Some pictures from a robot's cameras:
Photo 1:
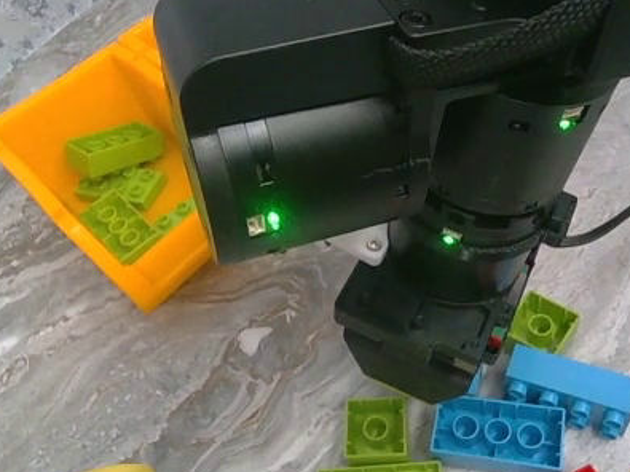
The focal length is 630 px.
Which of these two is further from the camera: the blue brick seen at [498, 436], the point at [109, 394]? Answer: the point at [109, 394]
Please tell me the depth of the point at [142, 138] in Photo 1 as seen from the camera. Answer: 49.0 cm
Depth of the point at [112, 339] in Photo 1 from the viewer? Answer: 41.8 cm
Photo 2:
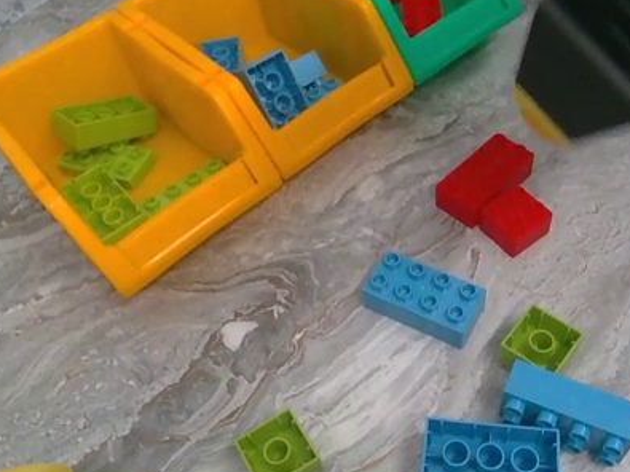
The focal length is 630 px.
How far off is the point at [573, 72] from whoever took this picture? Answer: 22.8 cm
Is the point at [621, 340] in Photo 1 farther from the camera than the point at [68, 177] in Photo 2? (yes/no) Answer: no
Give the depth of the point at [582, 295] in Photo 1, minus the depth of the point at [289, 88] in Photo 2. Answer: -8.8 cm
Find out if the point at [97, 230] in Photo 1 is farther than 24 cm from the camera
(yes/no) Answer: yes
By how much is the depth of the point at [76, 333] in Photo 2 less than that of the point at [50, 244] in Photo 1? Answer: 9.4 cm
